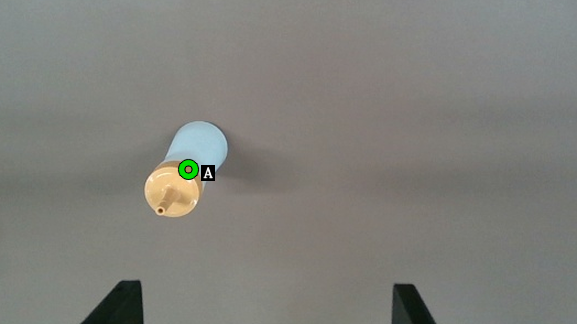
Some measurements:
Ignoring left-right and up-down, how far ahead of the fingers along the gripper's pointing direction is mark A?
Looks like 25.7cm.
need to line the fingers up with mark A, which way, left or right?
For mark A, it's left.
